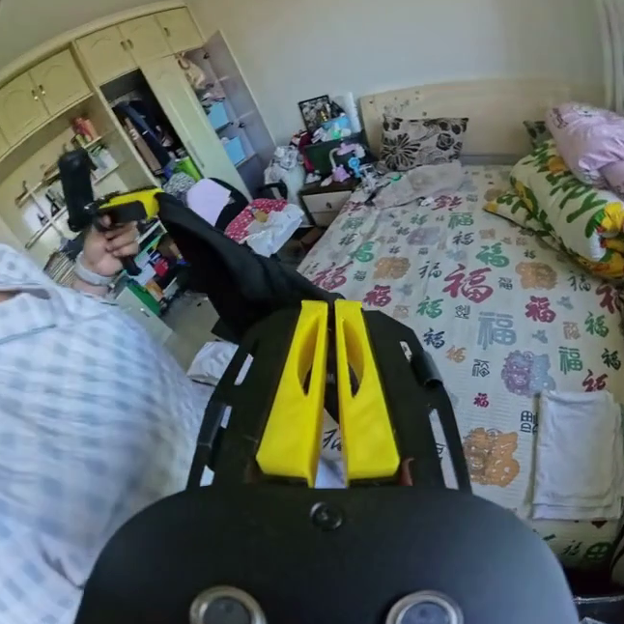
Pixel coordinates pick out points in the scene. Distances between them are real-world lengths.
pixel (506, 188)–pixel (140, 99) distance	2.7 metres
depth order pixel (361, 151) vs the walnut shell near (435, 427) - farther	Walnut shell not found
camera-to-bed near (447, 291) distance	0.9 metres
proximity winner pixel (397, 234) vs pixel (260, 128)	Pixel (397, 234)
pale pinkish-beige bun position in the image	Not found
